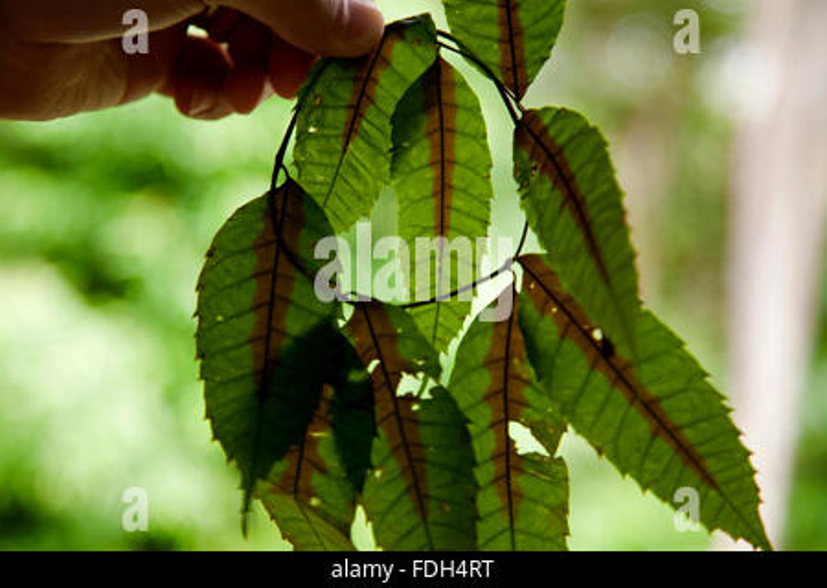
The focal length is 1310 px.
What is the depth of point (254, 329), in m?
0.314
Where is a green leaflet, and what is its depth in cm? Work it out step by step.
Location: (263, 331)
Edges: (245, 504), (289, 180)
Size in the image = √((289 − 245)² + (504 − 180)²) = 327 px
Physical size ≈ 7.8 cm
Distance from the camera = focal length × physical size ÷ size in the image = 1310 × 7.8 ÷ 327 = 31.2 cm
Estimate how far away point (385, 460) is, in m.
0.329
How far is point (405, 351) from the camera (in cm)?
32.9
